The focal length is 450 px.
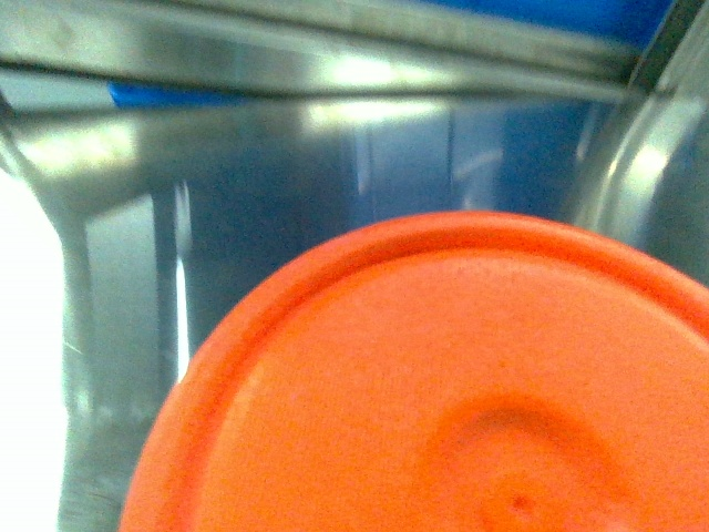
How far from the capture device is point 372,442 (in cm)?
6.4

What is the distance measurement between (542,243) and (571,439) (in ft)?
0.106

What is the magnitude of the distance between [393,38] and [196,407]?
392mm

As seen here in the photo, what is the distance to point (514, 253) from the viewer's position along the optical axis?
7.6 cm

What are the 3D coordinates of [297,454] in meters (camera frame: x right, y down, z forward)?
(-0.009, 0.026, 0.063)

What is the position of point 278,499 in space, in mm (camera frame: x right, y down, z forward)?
(-12, 31, 61)

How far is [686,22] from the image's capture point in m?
0.400

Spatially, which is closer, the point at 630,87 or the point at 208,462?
the point at 208,462

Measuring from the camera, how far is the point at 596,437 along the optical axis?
0.214 feet

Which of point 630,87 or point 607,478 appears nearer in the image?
point 607,478

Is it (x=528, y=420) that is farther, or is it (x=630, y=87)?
(x=630, y=87)

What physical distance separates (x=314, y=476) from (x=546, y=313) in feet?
0.143

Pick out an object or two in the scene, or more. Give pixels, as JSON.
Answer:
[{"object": "orange capacitor", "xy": [443, 388]}]

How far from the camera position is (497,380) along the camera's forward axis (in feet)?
0.223

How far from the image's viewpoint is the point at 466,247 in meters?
0.078

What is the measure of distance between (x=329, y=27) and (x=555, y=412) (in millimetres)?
380

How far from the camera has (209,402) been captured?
0.213 feet

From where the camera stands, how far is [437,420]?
0.218 feet
